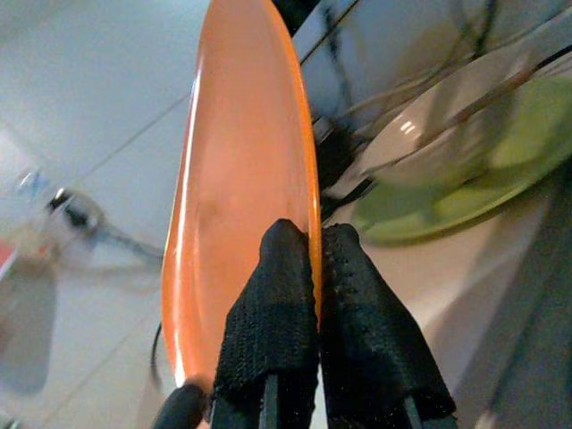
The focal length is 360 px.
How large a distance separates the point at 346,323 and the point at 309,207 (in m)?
0.030

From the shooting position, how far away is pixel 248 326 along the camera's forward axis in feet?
0.202

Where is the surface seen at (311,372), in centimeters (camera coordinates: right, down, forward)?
(0.4, 2.6, 5.6)

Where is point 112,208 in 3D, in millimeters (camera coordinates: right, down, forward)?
(-334, -1, 682)

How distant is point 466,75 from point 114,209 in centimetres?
62.5

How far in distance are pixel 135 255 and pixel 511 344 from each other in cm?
65.8

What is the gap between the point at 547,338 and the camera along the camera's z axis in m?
0.163

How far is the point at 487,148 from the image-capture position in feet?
0.869

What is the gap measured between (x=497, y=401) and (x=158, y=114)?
0.751 meters

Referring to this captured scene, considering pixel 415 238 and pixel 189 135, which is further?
pixel 415 238

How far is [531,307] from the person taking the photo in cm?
18.1

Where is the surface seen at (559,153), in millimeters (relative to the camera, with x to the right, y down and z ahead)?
(187, -38, 239)

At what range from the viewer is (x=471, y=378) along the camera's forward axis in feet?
0.573

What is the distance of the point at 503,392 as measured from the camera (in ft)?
0.519

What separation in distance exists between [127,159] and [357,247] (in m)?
0.719

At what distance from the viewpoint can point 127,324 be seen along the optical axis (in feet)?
2.205

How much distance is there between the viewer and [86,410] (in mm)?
635

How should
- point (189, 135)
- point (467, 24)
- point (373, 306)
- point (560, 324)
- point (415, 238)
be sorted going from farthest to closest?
point (467, 24) → point (415, 238) → point (189, 135) → point (560, 324) → point (373, 306)

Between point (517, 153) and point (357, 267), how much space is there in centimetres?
27.5

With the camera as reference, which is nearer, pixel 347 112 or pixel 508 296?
pixel 508 296

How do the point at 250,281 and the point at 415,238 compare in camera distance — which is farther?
the point at 415,238

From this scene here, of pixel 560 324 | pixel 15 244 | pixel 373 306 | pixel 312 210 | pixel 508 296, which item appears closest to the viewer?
pixel 373 306

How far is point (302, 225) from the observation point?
0.282 ft
